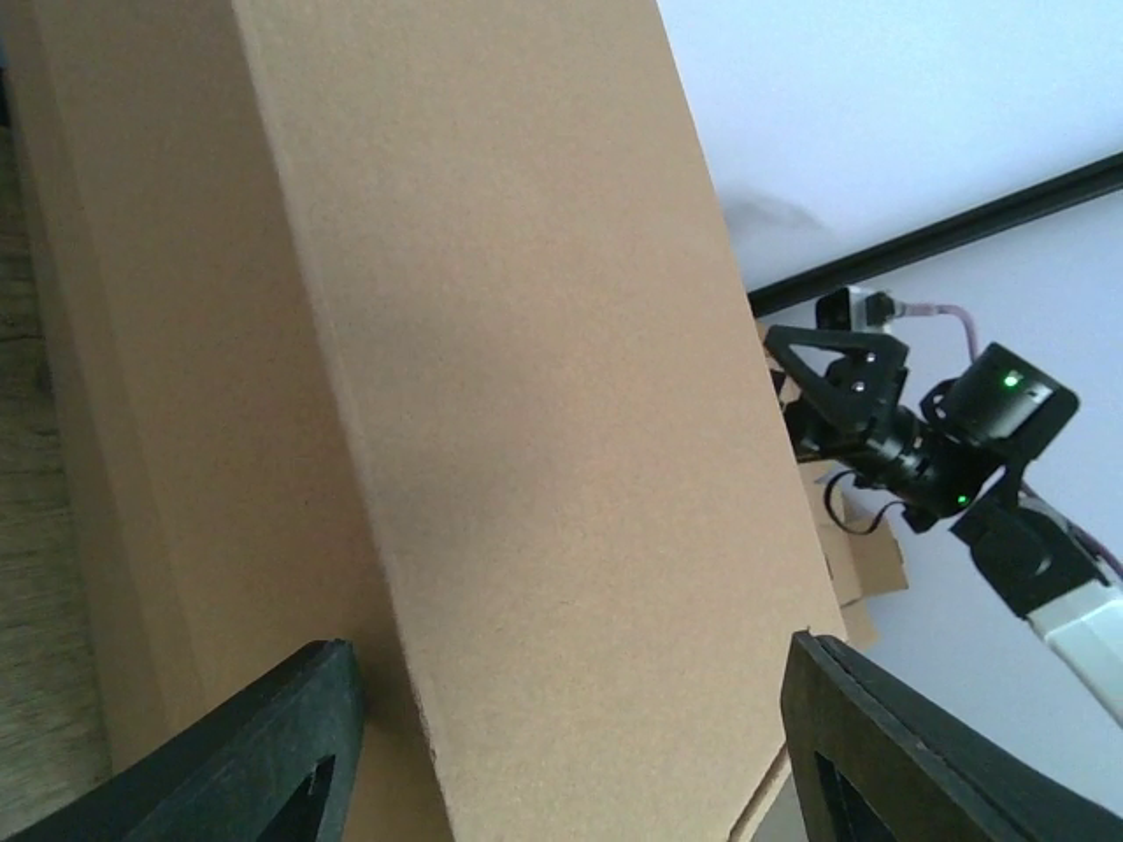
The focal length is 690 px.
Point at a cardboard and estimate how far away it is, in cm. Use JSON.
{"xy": [411, 376], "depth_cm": 10.8}
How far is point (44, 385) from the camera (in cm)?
22.7
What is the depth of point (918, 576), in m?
0.79
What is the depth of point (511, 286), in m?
0.14
